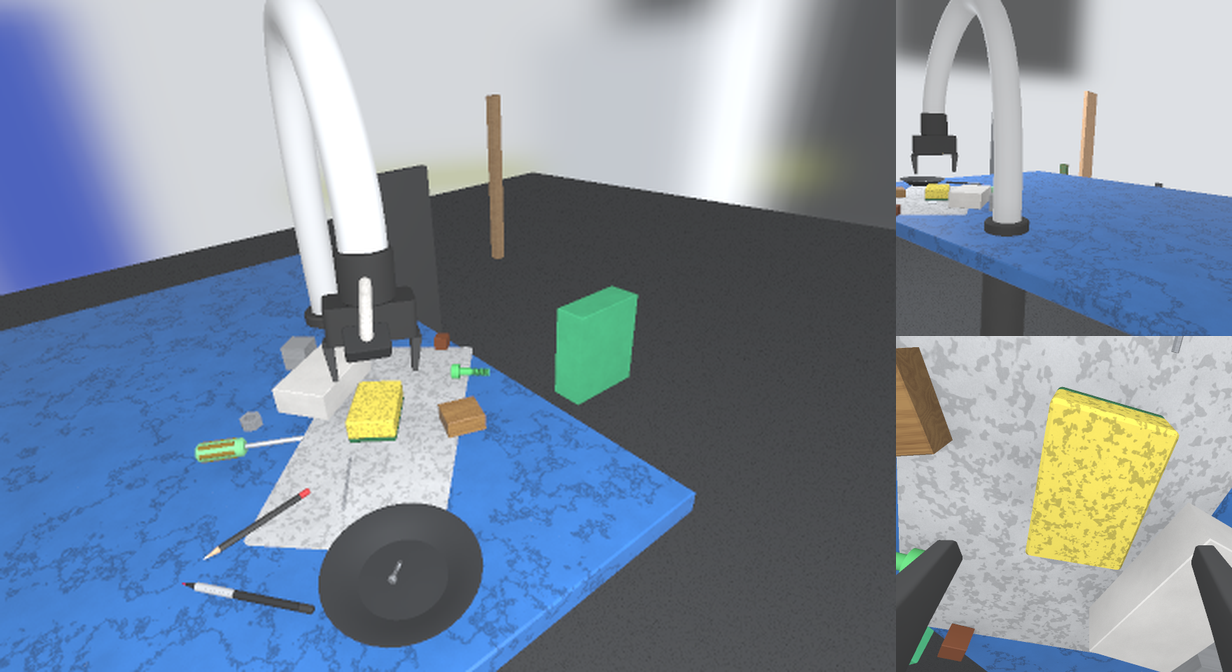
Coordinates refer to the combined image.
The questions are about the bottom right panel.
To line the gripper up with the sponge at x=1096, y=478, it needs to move 0.7 centimetres right.
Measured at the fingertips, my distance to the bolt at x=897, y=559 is 15.1 centimetres.
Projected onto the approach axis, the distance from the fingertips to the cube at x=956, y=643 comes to 4.5 centimetres.
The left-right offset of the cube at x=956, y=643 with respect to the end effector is 12.0 centimetres left.
